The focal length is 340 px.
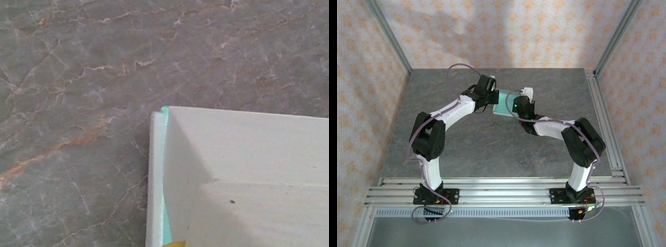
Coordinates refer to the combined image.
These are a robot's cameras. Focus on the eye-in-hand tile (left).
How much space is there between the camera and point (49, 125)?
0.722 feet

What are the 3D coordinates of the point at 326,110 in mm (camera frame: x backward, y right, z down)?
(-249, 123, -10)

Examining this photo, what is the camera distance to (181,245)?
0.084 metres

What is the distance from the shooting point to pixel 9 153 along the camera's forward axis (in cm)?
21.2

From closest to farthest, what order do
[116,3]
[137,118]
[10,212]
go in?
[10,212], [137,118], [116,3]

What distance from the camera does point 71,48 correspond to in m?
0.237

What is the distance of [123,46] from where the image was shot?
243 millimetres

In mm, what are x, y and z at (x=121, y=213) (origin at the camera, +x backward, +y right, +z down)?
(-210, -26, 56)

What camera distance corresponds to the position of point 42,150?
215 mm

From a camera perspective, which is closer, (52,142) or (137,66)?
(52,142)

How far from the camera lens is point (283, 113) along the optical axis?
0.243 metres

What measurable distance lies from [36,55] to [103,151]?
0.264 ft

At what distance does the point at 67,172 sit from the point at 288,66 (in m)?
0.178

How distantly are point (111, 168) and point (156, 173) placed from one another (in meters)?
0.030

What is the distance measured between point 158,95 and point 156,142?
3.7cm

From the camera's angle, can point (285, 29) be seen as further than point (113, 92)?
Yes

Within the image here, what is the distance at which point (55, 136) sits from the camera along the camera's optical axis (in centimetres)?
21.9

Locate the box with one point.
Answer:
[300, 177]
